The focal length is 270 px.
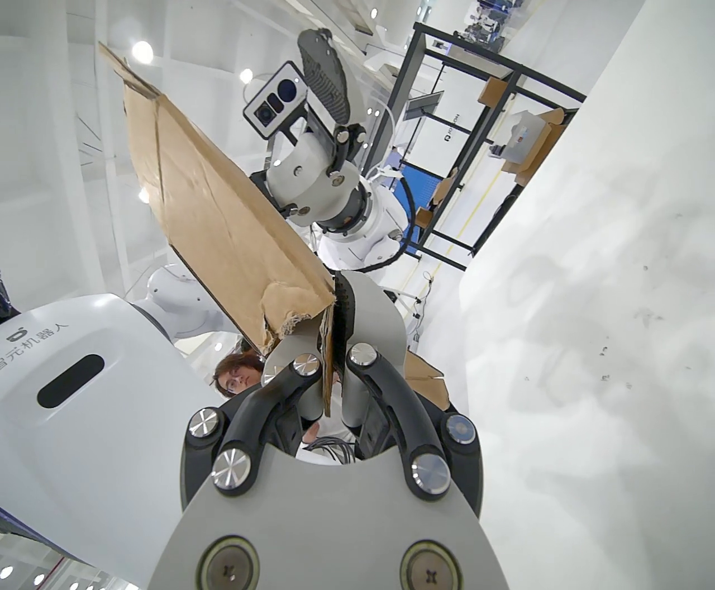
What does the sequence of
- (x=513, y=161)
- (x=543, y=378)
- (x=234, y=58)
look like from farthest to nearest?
(x=234, y=58), (x=513, y=161), (x=543, y=378)

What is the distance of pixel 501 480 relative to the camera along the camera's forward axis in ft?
0.700

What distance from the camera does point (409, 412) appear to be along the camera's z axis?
6.9cm

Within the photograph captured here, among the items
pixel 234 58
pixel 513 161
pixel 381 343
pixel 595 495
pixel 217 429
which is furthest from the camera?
pixel 234 58

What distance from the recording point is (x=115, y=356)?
1.007 feet

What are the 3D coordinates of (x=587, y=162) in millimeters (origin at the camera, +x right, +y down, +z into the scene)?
(281, -143, 289)

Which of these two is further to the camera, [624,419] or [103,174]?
[103,174]

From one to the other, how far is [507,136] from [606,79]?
0.844m

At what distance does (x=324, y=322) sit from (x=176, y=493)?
1.009 ft

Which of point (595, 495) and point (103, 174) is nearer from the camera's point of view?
point (595, 495)

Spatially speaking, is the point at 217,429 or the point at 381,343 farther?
the point at 381,343

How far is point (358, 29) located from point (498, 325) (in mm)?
6128

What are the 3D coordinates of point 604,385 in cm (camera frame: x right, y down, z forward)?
(17.4, 6.7, 16.6)

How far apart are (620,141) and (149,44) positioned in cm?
362.0

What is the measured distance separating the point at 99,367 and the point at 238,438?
34.1 cm

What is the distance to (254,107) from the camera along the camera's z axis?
0.785 feet

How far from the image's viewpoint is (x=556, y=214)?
31.1 centimetres

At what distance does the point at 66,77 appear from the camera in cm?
186.0

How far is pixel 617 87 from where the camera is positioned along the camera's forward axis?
0.276 m

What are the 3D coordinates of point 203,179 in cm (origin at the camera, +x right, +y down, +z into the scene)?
(-5.6, -4.2, 10.4)

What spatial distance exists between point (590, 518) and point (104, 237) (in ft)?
12.206

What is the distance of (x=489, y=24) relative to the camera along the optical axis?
11.296 ft

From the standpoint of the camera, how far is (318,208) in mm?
224
